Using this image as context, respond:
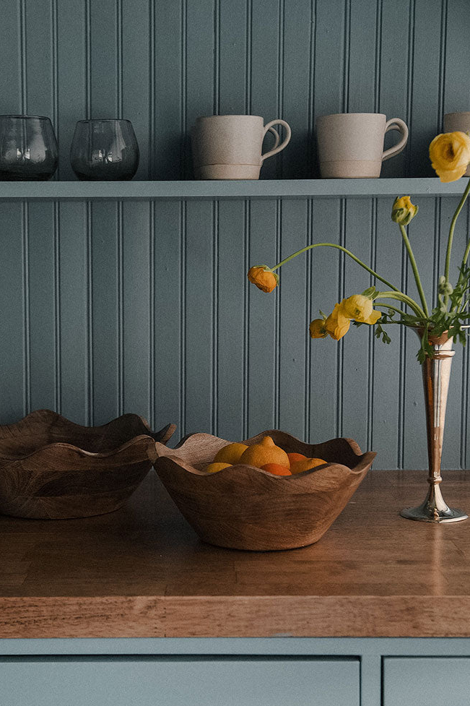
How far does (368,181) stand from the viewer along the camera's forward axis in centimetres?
146

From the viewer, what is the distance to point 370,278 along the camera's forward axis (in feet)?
5.55

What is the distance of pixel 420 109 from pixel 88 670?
1.14 meters

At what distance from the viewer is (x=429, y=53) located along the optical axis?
1.67m

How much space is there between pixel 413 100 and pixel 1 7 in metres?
0.76

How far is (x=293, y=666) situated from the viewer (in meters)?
1.05

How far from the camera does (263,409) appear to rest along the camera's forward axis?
5.60 ft

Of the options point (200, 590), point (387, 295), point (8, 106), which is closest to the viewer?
point (200, 590)

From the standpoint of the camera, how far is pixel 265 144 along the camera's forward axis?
5.45ft

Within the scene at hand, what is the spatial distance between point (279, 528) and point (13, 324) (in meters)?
0.75

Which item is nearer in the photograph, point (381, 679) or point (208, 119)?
point (381, 679)

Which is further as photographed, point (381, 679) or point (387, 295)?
point (387, 295)

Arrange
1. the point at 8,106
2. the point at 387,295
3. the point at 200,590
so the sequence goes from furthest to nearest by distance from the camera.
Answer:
the point at 8,106 → the point at 387,295 → the point at 200,590

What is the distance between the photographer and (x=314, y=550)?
4.00ft

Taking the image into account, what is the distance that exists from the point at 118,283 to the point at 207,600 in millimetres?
789

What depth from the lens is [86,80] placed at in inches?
65.3

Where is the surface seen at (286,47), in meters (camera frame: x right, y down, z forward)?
(0.09, -0.55, 1.67)

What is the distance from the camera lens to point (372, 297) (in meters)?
1.30

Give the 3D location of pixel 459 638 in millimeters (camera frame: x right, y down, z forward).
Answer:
(258, 328, 1058)

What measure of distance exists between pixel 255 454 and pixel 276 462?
1.2 inches

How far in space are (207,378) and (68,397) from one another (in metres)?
0.26

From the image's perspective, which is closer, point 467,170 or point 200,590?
point 200,590

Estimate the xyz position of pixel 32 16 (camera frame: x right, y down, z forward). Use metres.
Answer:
(-0.36, -0.61, 1.64)
